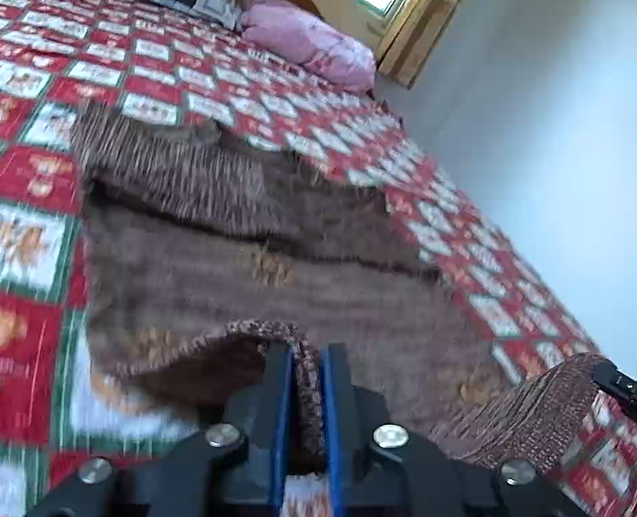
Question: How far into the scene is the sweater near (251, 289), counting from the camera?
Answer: About 32.8 cm.

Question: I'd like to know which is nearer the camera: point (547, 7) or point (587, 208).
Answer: Point (587, 208).

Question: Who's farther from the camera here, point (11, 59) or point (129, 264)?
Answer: Point (11, 59).

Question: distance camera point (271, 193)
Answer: About 43.2 cm.

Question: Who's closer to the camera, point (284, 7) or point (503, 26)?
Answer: Point (284, 7).

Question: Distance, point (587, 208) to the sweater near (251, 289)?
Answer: About 173.7 cm.

